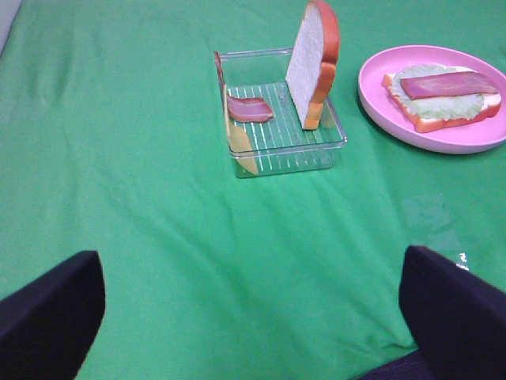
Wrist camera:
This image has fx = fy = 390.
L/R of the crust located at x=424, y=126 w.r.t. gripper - right
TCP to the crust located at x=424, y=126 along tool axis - 0.38m
